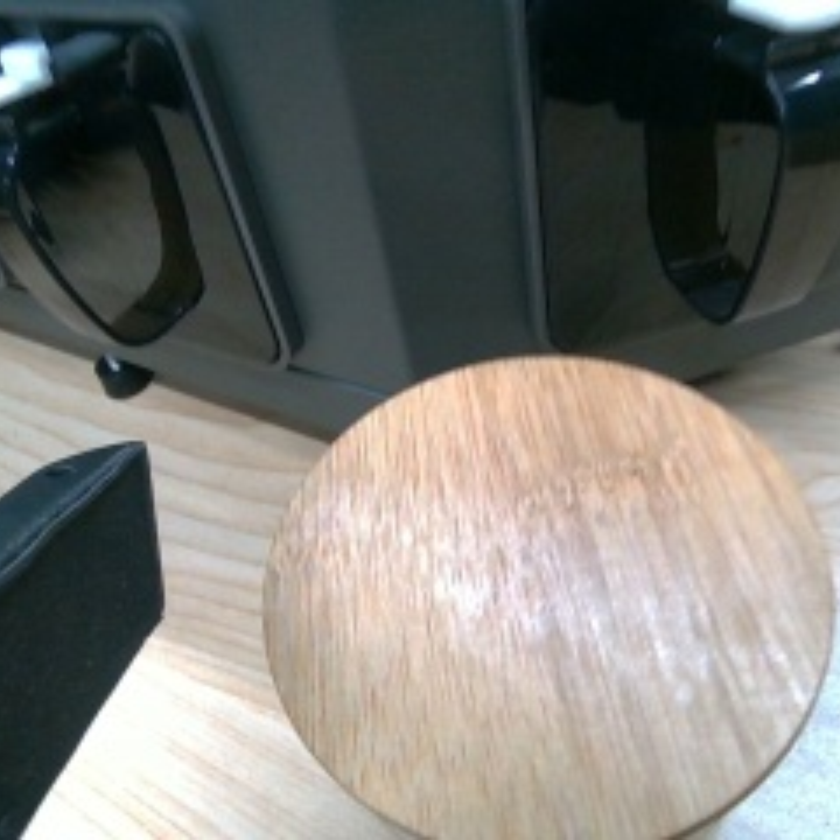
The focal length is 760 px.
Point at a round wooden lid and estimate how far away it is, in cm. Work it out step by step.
Pixel: (547, 593)
Opposite edges: (264, 596), (831, 596)
Span in pixels = 831 - 264 = 567 px
Real span ~ 6.5 cm
Depth = focal length * real span / span in pixels = 760 * 6.5 / 567 = 8.7 cm
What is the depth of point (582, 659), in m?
0.08
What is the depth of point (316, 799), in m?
0.16
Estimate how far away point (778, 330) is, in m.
0.19
